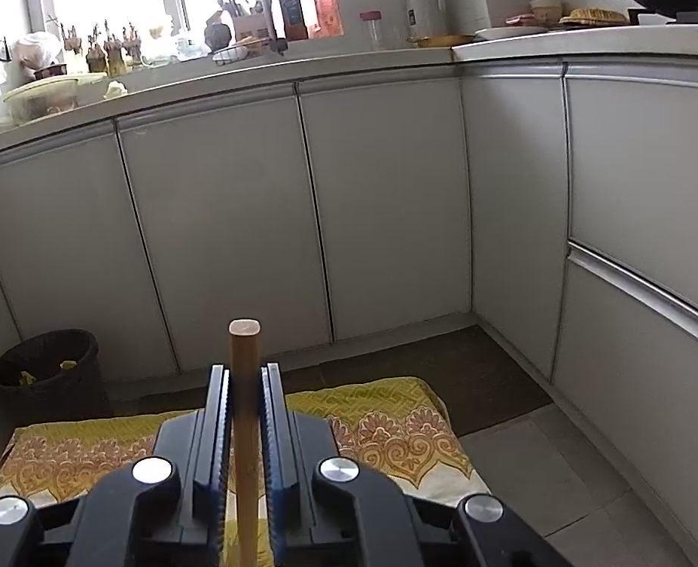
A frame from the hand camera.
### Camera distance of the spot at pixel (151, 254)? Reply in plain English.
The camera is 38.9 inches from the spot at pixel (151, 254).

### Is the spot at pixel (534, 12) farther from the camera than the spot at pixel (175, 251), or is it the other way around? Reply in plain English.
the spot at pixel (534, 12)

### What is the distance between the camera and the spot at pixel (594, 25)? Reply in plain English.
That's 35.4 inches.

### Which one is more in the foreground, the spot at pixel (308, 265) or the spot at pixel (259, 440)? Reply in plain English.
The spot at pixel (259, 440) is closest.

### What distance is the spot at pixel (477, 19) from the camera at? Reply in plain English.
About 50.1 inches.

